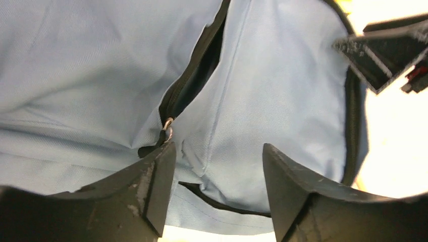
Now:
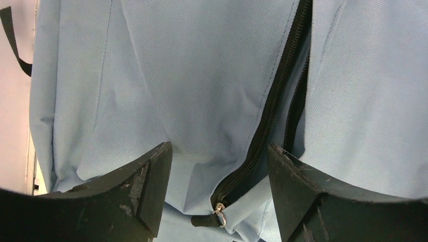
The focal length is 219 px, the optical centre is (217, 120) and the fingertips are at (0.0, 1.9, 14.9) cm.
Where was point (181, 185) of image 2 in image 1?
[126, 118]
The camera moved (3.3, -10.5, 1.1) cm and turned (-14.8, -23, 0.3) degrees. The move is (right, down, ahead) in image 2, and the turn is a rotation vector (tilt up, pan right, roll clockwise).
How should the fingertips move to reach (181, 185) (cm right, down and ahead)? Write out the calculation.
In image 1: (126, 118)
Lens distortion: small
With the camera's turn undone = (126, 118) rotated by (14.8, 23, -0.3) degrees = (218, 62)
Shift in y = 62 - 185 = -123 px
Pixels from centre = 62 - 120 = -58 px
Depth = (focal length * move down - pixels from centre * move ahead) / shift = (219 * (-10.5) - (-58) * 1.1) / (-123) = (-2299.5 - (-63.8)) / (-123) = -2235.7 / (-123) = 18.2 cm
Right of the camera = (x - centre x) * depth / focal length = (181 - 217) * 18.2 / 219 = -3.0 cm
Down from the camera = (y - centre y) * depth / focal length = (185 - 120) * 18.2 / 219 = 5.4 cm
From the fingertips = (right, down, depth) - fingertips = (-3.0, 5.4, 18.2) - (0.0, 1.9, 14.9) = (-3.0, 3.5, 3.3) cm
Would closing now pinch that exact spot? no
